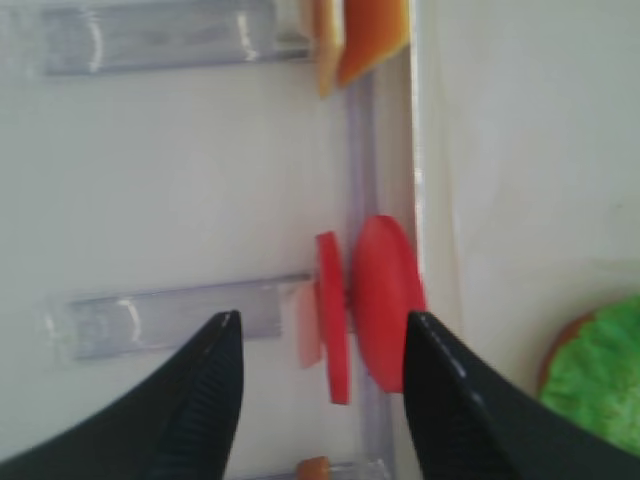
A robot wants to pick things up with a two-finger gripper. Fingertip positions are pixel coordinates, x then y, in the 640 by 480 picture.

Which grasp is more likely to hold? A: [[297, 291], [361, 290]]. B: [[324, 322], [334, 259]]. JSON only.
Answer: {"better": "A", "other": "too_narrow"}

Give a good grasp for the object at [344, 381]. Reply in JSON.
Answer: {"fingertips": [[295, 312], [364, 307]]}

